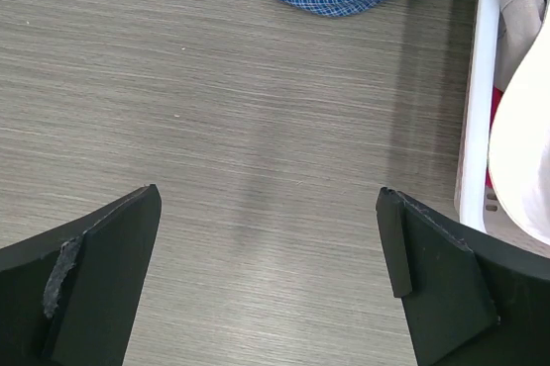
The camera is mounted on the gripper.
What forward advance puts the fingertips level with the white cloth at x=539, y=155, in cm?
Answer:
7.4
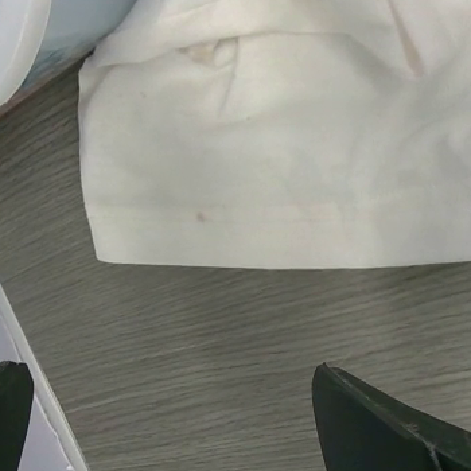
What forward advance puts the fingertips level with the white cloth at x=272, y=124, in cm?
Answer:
9.0
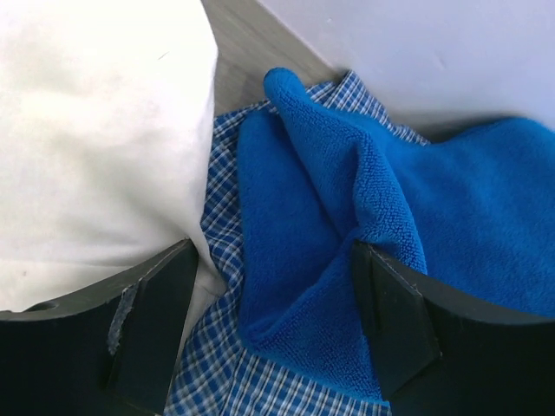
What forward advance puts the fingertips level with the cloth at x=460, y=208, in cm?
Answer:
3.4
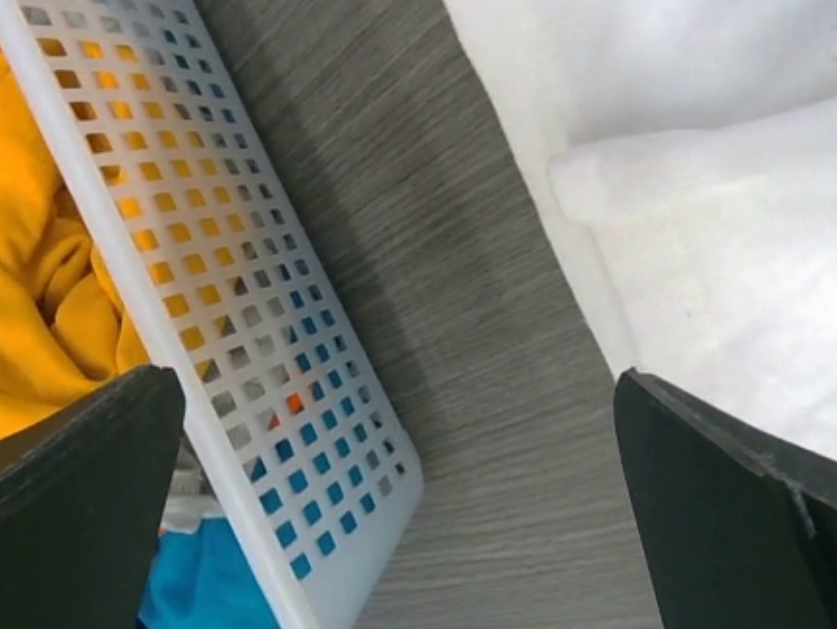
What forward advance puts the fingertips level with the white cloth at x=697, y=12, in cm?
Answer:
10.2
